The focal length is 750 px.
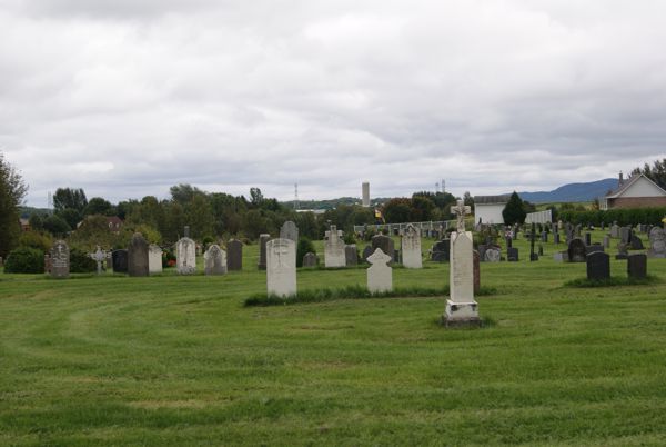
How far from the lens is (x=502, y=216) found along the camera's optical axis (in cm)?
7506

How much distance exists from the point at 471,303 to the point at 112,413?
23.0 feet

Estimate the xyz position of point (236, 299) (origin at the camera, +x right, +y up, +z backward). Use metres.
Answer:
(-2.30, -1.83, -18.08)

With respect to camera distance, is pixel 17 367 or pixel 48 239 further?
pixel 48 239

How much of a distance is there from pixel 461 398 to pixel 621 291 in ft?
33.7

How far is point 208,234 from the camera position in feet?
192

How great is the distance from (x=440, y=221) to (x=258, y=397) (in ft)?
228

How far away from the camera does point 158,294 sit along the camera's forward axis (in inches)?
811

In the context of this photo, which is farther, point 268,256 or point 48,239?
point 48,239

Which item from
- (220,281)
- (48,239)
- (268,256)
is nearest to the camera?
(268,256)

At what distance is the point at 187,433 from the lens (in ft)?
23.1

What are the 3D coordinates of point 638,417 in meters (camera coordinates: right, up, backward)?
(2.86, -1.81, -7.05)

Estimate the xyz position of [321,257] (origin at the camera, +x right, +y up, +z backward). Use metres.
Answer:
(-0.57, -1.65, -36.72)

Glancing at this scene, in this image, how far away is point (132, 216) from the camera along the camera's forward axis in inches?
2430

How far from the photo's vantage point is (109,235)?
4494cm

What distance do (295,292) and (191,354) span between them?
260 inches

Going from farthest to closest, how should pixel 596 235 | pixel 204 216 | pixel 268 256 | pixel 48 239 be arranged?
pixel 204 216 > pixel 596 235 > pixel 48 239 > pixel 268 256

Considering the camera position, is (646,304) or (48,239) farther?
(48,239)

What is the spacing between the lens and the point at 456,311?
12.8 metres

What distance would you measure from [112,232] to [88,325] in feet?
111

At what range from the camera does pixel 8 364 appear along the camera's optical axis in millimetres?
10562

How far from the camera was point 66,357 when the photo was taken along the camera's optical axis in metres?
11.0

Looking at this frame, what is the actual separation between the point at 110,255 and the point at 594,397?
2934 centimetres
